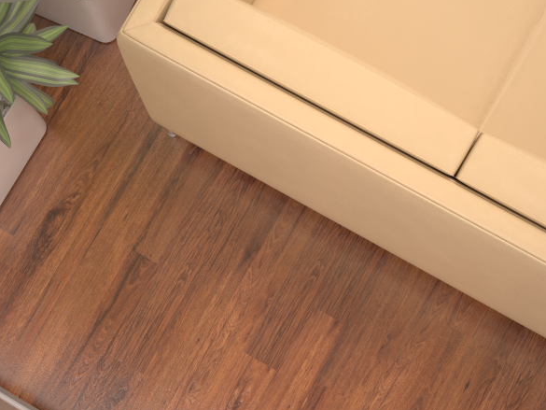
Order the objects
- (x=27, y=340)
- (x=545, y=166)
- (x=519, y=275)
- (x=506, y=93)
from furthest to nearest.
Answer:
1. (x=27, y=340)
2. (x=506, y=93)
3. (x=519, y=275)
4. (x=545, y=166)

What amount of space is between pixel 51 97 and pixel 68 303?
0.72 meters

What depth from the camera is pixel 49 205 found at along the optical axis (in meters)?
2.80

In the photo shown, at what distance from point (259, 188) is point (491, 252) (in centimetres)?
98

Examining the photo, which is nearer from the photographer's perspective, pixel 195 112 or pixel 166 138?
pixel 195 112

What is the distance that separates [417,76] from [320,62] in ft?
1.74

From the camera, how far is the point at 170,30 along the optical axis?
2.09 metres

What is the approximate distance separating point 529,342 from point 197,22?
4.81 feet

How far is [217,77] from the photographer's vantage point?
6.70 feet

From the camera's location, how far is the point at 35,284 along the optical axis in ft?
8.97

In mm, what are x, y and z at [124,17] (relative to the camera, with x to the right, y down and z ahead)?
(-512, -640, 2937)

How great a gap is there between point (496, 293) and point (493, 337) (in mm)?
388

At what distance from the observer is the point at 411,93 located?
198cm

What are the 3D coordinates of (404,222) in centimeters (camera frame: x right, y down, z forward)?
(34, 5, 218)

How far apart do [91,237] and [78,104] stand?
471 millimetres

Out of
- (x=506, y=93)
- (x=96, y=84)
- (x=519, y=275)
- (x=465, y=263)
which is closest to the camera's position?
(x=519, y=275)

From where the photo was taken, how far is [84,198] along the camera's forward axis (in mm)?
2807

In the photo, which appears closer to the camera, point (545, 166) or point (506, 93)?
point (545, 166)

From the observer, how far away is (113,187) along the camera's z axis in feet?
9.23

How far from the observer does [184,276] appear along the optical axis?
2732mm

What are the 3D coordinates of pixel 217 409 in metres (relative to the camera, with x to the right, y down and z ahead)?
(-0.18, 0.66, 2.62)

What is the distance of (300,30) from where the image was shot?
204 centimetres

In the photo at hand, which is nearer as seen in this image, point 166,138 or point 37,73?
point 37,73
